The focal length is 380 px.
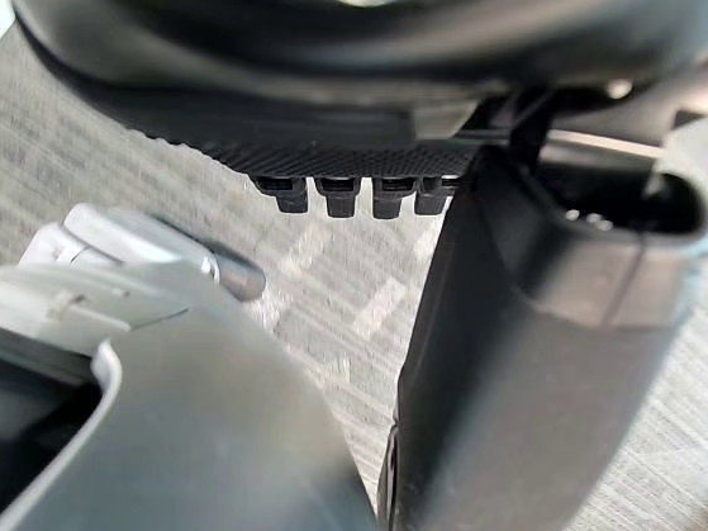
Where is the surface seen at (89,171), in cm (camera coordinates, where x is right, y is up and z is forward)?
(-37.1, 13.1, 54.8)

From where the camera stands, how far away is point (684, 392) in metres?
0.798

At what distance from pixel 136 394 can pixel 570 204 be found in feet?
0.293

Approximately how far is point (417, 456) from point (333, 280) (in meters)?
0.553

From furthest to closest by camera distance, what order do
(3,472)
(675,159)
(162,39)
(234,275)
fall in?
(675,159) > (234,275) > (3,472) > (162,39)

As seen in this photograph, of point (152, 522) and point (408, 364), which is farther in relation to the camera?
point (408, 364)

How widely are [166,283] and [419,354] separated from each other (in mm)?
145

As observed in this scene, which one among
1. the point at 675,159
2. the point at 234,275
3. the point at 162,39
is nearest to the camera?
the point at 162,39

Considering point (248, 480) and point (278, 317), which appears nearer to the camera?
point (248, 480)

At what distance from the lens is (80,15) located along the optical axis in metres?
0.046

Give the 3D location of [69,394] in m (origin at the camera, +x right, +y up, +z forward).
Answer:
(-0.065, -0.029, 0.087)

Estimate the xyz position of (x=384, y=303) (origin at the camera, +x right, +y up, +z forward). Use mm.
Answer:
(54, -65, 651)

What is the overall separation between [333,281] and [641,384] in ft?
1.907

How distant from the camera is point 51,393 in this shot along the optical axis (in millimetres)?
85

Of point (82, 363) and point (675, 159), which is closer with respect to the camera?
point (82, 363)

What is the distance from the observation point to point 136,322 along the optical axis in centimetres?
10.1

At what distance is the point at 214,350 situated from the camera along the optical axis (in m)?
0.100

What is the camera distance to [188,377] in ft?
0.296

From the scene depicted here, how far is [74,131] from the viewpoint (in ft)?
1.776

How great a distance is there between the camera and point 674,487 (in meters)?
0.817

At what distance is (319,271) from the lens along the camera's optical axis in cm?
62.1

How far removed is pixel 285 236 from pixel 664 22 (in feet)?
1.911
